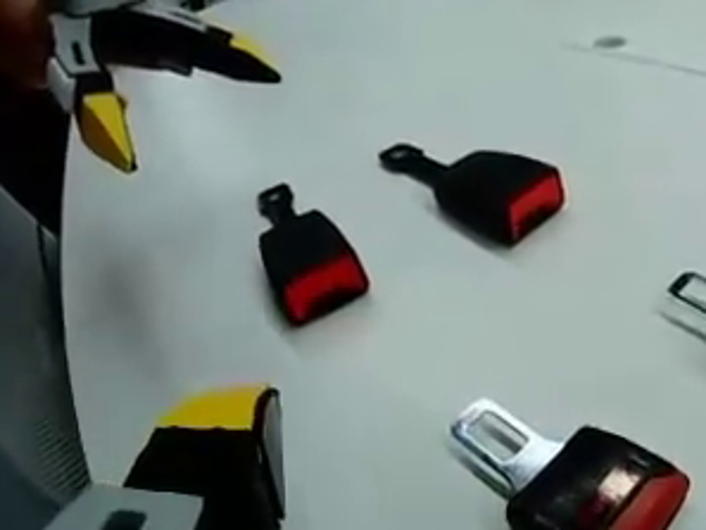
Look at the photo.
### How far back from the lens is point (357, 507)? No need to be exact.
188 mm.

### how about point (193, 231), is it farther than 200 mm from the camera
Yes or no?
Yes.

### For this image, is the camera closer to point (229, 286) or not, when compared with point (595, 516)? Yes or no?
No.

